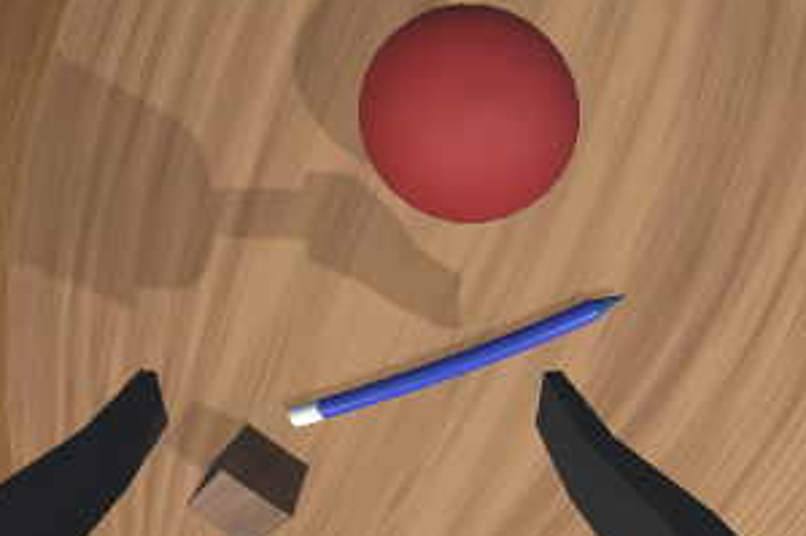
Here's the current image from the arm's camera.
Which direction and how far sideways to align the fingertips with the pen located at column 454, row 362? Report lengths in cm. 3.4 centimetres to the right
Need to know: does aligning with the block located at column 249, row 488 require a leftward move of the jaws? yes
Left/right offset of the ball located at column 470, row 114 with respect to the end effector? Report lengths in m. 0.027 metres to the right
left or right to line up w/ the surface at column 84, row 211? left
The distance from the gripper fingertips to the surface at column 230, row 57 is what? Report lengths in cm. 11.7 centimetres
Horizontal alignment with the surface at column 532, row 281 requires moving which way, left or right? right
